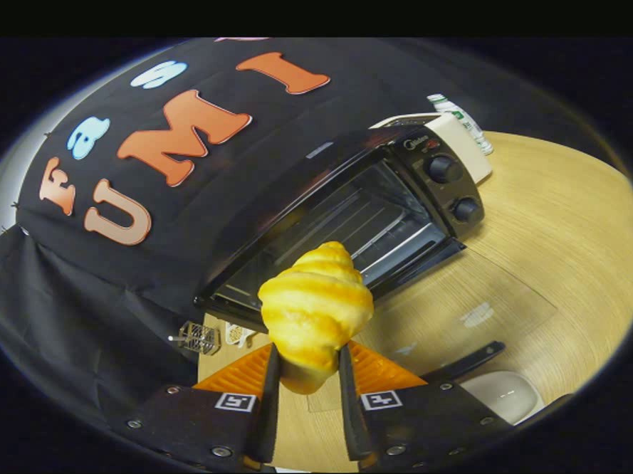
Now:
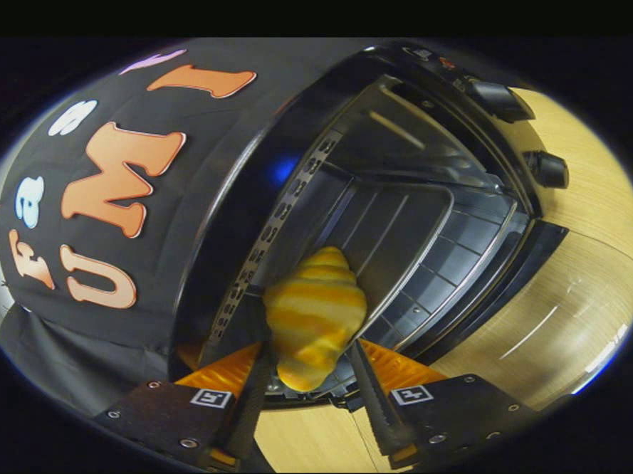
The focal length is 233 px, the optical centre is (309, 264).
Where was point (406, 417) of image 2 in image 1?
on the gripper
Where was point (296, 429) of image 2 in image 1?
hidden
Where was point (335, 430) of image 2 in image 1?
hidden
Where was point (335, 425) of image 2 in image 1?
hidden
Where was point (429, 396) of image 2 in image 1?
on the gripper
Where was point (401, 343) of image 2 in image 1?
hidden
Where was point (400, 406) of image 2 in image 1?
on the gripper
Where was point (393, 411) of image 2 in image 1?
on the gripper
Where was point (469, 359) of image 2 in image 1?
[393, 317]
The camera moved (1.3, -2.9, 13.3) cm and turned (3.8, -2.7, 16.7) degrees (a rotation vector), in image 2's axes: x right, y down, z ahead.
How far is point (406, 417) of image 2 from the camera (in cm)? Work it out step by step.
In image 1: it moves with the camera, so can't triangulate
Estimated depth ~ 5.6 cm
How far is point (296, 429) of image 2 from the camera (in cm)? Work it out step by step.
In image 1: hidden, so can't triangulate
Estimated depth ~ 27.1 cm
